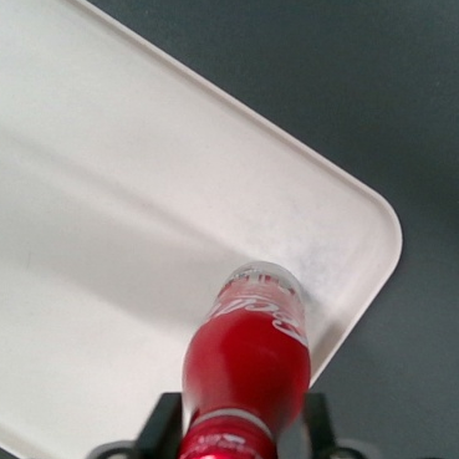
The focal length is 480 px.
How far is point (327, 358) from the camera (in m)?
0.303
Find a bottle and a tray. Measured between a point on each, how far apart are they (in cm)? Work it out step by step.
Bottle: pixel (248, 358), depth ≈ 16.4 cm
Tray: pixel (67, 192), depth ≈ 29.1 cm
Offset in the image plane ≈ 13.6 cm
Depth offset = 29.1 - 16.4 = 12.7 cm
Straight-line distance = √(offset in the image plane² + depth offset²) = √(13.6² + 12.7²) = 18.6 cm
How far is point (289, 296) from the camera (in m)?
0.246
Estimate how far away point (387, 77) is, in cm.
27.8
